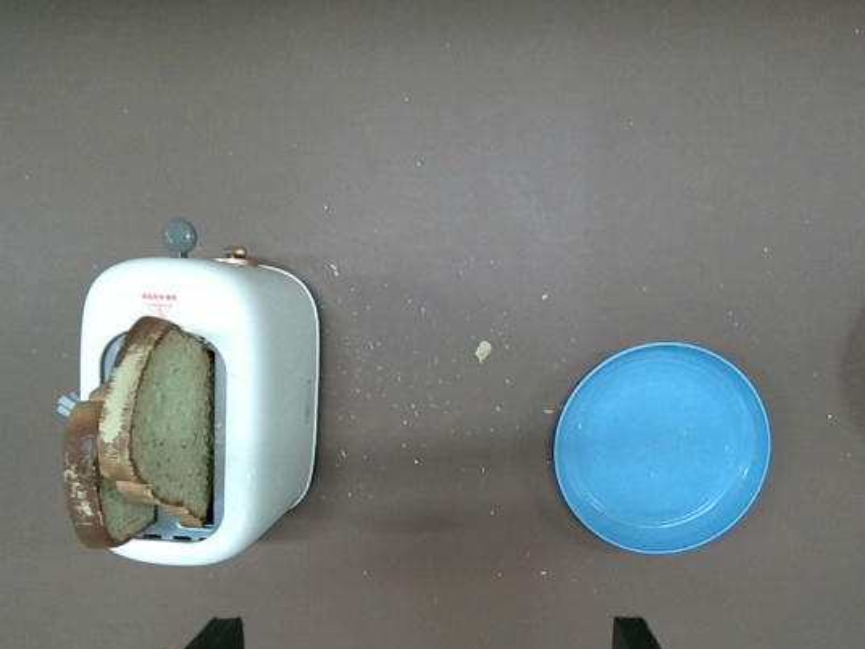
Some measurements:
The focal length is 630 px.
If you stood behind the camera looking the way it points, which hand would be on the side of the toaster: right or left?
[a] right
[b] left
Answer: b
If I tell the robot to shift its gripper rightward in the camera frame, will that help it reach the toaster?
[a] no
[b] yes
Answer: a
